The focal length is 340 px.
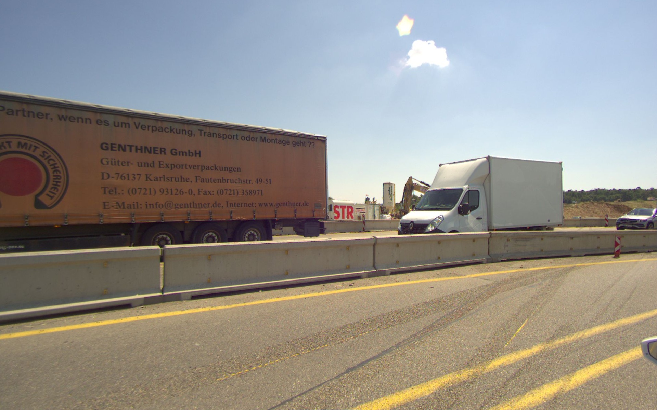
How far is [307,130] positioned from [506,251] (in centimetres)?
745

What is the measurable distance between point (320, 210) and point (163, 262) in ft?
25.3

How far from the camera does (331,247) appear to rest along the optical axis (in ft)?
21.6

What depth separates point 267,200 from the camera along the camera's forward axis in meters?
11.2

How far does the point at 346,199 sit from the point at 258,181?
32.0 m

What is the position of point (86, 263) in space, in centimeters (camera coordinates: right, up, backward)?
(-327, -72, -450)

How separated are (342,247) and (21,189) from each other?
7.40m

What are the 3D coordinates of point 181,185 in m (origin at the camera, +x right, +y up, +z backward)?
(-4.25, 0.61, -9.61)

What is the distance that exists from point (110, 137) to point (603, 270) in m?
12.5

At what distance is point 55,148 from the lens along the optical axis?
802cm

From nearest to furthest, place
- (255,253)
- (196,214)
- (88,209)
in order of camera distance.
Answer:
1. (255,253)
2. (88,209)
3. (196,214)

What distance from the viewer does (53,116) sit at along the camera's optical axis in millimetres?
8001

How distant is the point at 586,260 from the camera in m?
9.40

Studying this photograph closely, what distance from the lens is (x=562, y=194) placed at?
13.1 meters

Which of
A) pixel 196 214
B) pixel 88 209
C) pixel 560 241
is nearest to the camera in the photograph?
pixel 88 209

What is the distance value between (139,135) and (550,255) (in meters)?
12.1

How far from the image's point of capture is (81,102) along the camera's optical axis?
829 cm

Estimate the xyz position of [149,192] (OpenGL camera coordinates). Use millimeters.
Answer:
(-4936, 402, -9136)

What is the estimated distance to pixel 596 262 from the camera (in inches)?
355

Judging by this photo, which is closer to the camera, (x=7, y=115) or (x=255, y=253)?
(x=255, y=253)

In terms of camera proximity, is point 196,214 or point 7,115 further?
point 196,214

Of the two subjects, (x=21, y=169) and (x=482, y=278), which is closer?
(x=482, y=278)

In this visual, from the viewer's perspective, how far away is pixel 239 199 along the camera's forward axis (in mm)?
10605
